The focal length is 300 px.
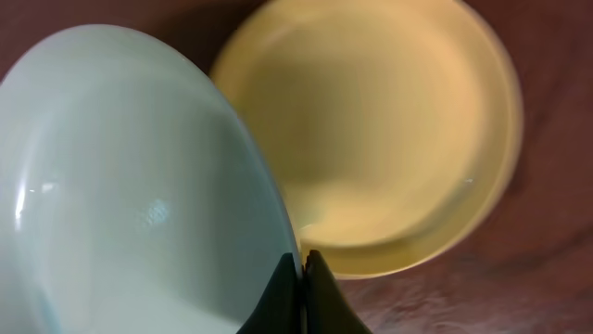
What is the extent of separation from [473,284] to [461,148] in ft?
0.26

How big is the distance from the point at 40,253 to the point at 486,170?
0.25 meters

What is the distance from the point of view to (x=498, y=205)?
0.558 ft

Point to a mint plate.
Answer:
[131, 186]

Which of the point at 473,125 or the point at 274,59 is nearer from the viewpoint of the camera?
the point at 473,125

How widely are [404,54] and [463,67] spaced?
35mm

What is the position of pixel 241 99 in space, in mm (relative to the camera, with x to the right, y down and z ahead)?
(-37, -47, 214)

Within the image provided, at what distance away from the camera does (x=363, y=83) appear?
192 millimetres

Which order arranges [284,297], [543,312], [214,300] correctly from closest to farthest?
[284,297] < [214,300] < [543,312]

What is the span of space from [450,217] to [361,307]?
0.08 m

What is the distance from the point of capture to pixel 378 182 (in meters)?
0.18

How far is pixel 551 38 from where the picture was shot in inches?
6.62

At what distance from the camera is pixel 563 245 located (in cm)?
16.0

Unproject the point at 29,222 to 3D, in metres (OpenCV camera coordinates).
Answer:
(-0.141, 0.030, 0.159)

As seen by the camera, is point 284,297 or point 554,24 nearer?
point 284,297

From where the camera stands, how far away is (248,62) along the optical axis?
0.22 meters

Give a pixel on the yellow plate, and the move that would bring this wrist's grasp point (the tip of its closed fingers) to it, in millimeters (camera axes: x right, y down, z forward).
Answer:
[389, 139], offset (59, -51, 90)

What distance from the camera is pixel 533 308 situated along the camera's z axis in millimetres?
162

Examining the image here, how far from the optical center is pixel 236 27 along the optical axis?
8.82 inches
